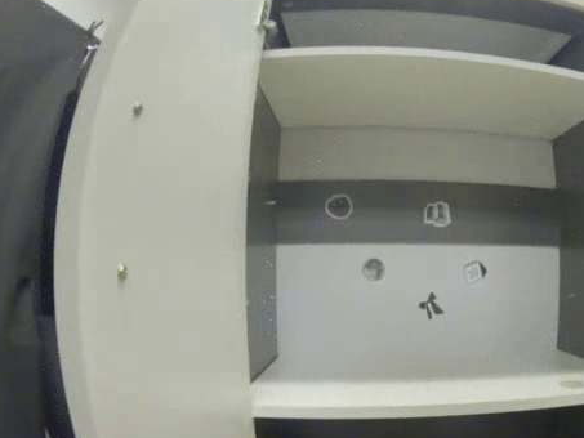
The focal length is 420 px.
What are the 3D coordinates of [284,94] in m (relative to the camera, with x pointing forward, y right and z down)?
(0.611, -0.018, -0.218)

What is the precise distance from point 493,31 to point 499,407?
675 mm

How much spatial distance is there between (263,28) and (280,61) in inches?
2.25

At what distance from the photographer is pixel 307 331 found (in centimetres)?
66.1

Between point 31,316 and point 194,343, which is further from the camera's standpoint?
point 31,316

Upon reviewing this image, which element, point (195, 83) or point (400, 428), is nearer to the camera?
point (195, 83)

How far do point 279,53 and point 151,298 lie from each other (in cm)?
41.1

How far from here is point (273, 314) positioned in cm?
64.2

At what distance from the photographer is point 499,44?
0.632m

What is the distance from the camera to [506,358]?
1.890 feet

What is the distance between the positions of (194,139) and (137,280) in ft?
0.445

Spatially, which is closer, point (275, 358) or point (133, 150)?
point (133, 150)

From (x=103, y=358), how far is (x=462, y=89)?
1.908 feet

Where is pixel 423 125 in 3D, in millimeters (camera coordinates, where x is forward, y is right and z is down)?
(697, 224, -198)

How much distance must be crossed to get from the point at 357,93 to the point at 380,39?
7.50 inches

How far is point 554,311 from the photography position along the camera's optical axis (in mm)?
630

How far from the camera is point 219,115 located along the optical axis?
0.356 m

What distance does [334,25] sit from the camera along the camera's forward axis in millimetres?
653

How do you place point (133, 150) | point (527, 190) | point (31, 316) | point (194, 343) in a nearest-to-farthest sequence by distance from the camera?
point (133, 150)
point (194, 343)
point (527, 190)
point (31, 316)

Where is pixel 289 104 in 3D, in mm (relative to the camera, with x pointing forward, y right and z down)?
(647, -10, -211)

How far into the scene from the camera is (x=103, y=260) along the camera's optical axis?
0.188 m

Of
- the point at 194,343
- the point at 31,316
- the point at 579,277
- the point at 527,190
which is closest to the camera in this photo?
the point at 194,343

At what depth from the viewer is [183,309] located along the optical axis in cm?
27.1
